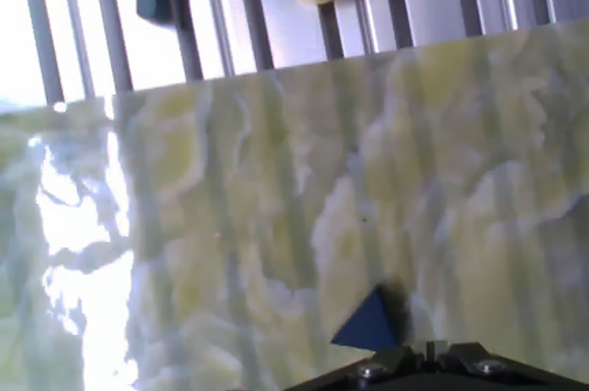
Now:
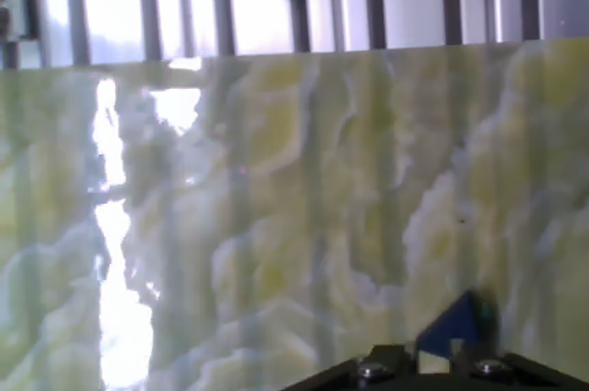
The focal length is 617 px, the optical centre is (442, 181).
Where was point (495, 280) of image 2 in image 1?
[401, 272]
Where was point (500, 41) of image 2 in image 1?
[378, 52]
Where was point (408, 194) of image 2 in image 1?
[311, 201]
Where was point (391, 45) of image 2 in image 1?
[277, 66]
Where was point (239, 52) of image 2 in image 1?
[135, 88]
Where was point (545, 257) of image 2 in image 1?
[444, 244]
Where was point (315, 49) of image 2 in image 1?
[207, 77]
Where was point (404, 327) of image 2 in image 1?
[322, 327]
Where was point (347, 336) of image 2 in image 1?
[266, 343]
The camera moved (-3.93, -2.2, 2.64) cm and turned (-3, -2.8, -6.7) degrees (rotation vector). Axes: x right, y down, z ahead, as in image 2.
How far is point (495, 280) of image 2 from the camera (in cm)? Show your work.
In image 1: (401, 272)
Lens distortion: small
Corrected for the turn = (401, 272) rotated by (3, 2.8, 6.7) degrees = (423, 236)
Parallax in x = 423 - 495 = -72 px
Pixels from centre = 423 - 442 = -19 px
Depth = (focal length * move right - pixels from centre * move ahead) / parallax = (617 * (-3.93) - (-19) * 2.64) / (-72) = (-2424.81 - (-50.16)) / (-72) = -2374.65 / (-72) = 33.0 cm
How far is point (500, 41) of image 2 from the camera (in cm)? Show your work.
In image 1: (378, 52)
Lens distortion: small
Corrected for the turn = (378, 52) rotated by (3, 2.8, 6.7) degrees = (425, 14)
Parallax in x = 425 - 500 = -75 px
Pixels from centre = 425 - 442 = -17 px
Depth = (focal length * move right - pixels from centre * move ahead) / parallax = (617 * (-3.93) - (-17) * 2.64) / (-75) = (-2424.81 - (-44.88)) / (-75) = -2379.93 / (-75) = 31.7 cm
